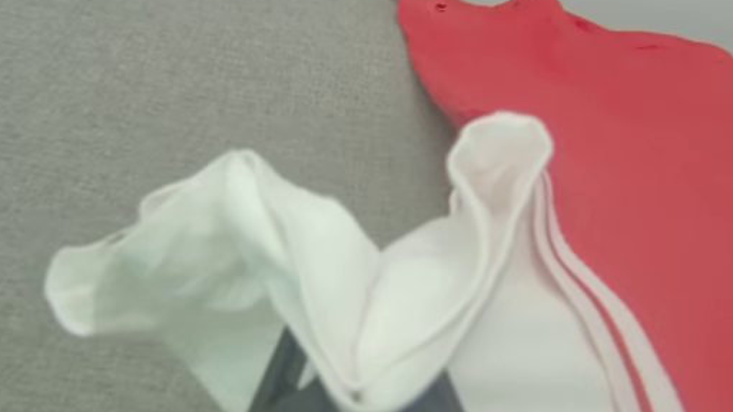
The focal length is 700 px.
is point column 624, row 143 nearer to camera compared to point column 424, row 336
no
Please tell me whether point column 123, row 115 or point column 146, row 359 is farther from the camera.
point column 123, row 115
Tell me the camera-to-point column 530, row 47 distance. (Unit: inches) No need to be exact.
14 in
